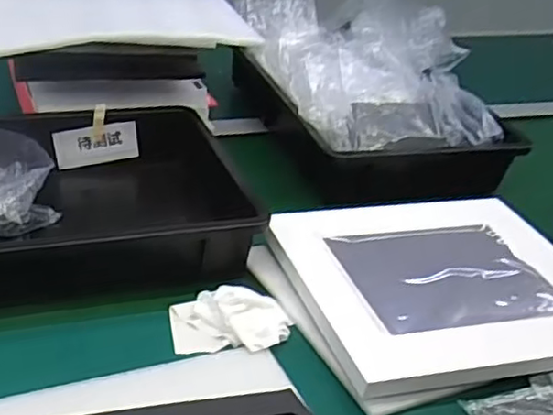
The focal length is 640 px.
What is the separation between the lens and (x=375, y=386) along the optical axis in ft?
1.704

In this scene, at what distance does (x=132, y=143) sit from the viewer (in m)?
0.809

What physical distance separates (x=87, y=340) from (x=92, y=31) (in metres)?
0.339

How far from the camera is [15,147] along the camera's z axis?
2.187 ft

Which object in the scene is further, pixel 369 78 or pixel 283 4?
pixel 283 4

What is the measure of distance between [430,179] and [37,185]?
485 millimetres

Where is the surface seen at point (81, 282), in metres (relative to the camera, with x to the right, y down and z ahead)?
(-0.207, 0.079, 0.652)

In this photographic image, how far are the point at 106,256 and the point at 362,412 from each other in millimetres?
304

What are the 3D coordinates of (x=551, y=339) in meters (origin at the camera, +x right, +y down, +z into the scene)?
(0.217, 0.109, 0.548)

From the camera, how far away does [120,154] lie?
808 millimetres

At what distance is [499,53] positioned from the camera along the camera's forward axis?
1575 millimetres

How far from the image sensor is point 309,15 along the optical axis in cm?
105.9

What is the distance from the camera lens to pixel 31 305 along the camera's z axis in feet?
2.084

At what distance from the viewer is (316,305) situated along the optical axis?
59.9cm

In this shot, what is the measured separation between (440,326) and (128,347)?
28.2cm

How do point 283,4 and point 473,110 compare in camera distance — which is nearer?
point 473,110

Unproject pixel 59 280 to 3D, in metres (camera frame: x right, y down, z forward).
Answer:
(-0.229, 0.076, 0.646)

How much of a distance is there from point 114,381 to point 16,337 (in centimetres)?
13.6

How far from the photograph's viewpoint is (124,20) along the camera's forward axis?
2.358 feet

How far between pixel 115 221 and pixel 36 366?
0.311 m
